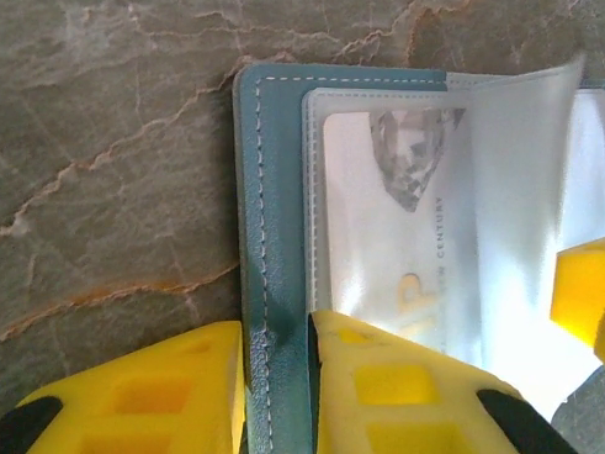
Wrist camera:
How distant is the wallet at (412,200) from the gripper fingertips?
0.040 m

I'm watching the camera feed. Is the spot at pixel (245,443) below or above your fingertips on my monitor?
below

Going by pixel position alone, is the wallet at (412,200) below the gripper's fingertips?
no

